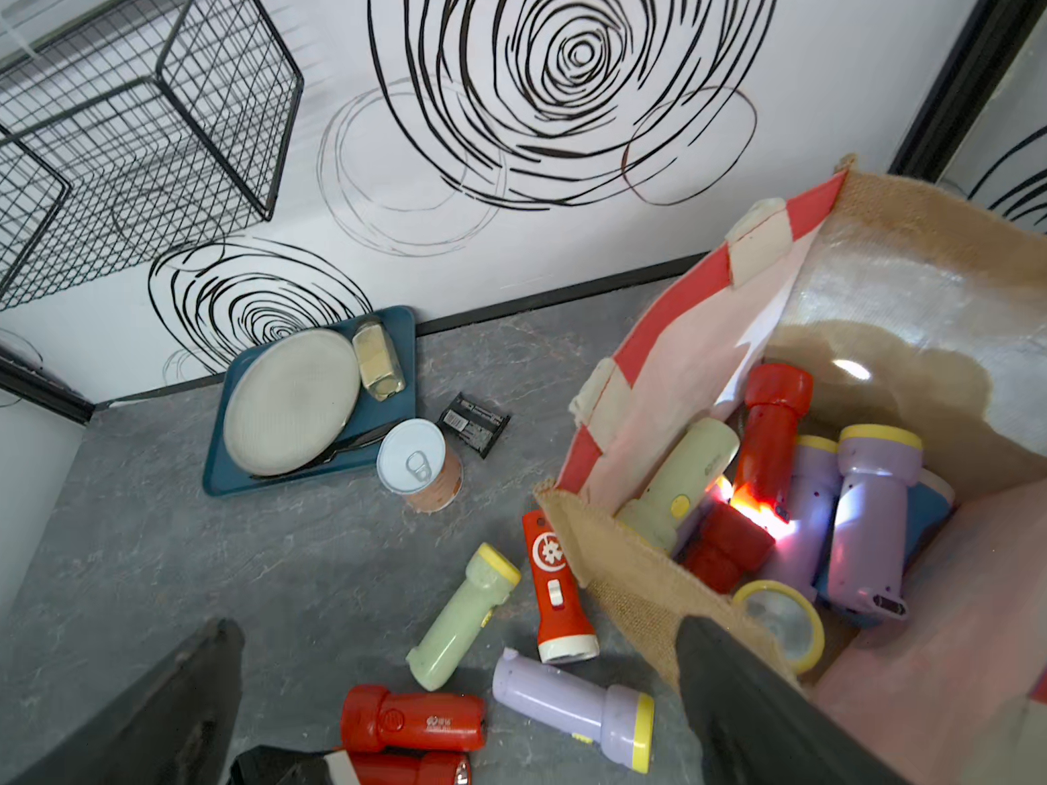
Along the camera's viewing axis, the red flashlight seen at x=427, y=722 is 0.362 m out.
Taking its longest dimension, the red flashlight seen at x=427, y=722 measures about 0.121 m.
